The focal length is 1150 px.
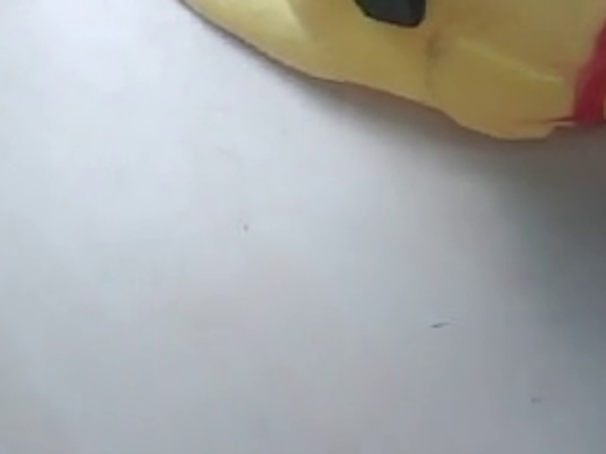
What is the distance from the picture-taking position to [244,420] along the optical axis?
1.263ft

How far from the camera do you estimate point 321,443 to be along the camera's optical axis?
37.6 centimetres

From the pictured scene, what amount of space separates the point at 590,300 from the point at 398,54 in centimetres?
10.3

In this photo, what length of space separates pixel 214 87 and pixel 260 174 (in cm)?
4.2

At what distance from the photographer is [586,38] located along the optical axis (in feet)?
1.16

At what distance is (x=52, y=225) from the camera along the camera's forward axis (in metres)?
0.43

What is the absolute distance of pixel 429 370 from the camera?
0.38 metres

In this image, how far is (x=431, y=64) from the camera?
37.8 cm

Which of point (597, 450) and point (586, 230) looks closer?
point (597, 450)

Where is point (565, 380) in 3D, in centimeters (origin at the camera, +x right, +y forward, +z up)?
(8.3, 36.4, -4.9)

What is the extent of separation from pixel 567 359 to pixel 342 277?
0.08m

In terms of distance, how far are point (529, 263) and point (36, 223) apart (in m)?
0.18

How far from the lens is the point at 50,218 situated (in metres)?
0.43

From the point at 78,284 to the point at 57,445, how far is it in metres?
0.06

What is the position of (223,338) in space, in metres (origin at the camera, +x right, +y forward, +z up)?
(-0.027, 0.397, -0.038)

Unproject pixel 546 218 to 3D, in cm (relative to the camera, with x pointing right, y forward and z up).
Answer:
(8.2, 38.4, 0.3)

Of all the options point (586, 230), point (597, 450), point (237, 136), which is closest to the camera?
point (597, 450)

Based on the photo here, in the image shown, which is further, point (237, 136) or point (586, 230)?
point (237, 136)

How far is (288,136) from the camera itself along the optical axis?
1.372ft

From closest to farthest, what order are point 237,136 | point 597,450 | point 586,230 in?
point 597,450, point 586,230, point 237,136

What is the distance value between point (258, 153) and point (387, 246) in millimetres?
61

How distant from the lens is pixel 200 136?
1.401 ft
